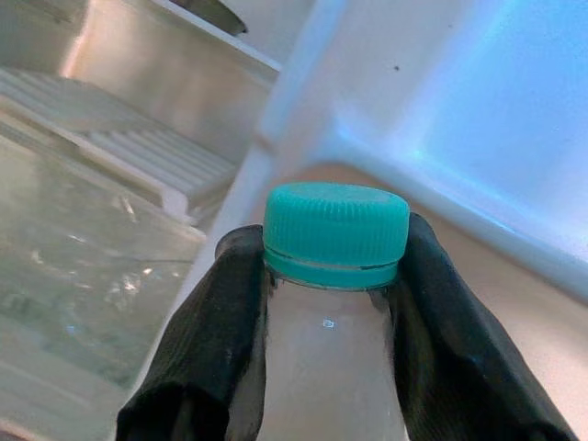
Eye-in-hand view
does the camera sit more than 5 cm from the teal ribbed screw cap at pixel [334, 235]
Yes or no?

Yes.

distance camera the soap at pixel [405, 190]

No soap in this image.

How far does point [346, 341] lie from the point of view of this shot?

7.9 cm.

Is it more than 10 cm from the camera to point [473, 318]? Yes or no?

No.

